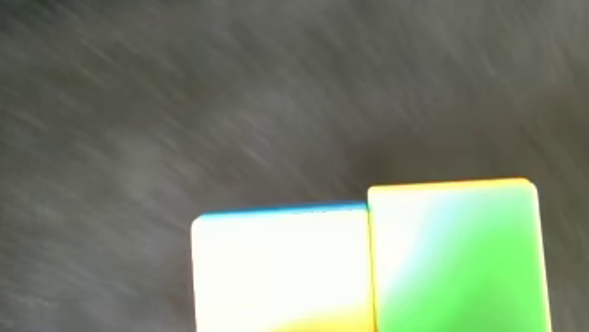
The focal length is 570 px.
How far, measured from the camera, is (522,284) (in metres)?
0.09

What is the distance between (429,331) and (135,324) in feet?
0.42

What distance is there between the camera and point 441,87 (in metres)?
0.19

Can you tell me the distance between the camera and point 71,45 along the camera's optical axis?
0.22m

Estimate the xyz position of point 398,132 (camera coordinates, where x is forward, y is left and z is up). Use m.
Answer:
(0.193, -0.036, 0.012)

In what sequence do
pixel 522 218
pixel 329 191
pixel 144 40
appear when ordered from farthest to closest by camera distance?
pixel 144 40, pixel 329 191, pixel 522 218

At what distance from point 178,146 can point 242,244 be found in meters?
0.12

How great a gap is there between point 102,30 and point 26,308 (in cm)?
10.0

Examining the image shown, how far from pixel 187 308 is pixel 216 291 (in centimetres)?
10.2

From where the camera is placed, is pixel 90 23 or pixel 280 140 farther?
pixel 90 23

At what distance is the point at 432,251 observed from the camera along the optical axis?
8.9 cm

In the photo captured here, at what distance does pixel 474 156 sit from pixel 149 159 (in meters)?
0.11

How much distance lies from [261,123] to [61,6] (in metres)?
0.09

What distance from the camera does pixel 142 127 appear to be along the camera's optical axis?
0.678 ft

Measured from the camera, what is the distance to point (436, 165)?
18.8 centimetres

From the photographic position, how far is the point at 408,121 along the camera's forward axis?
19.3 cm

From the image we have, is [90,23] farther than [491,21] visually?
Yes

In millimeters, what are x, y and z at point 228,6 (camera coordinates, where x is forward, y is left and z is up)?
(213, 23, 58)

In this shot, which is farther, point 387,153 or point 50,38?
point 50,38

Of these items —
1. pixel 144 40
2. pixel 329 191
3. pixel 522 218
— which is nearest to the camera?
pixel 522 218

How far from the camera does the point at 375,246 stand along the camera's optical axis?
9.0 centimetres

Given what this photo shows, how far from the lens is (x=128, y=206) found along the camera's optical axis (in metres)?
0.20

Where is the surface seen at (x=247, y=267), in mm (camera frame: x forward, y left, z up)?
(93, 7, -16)
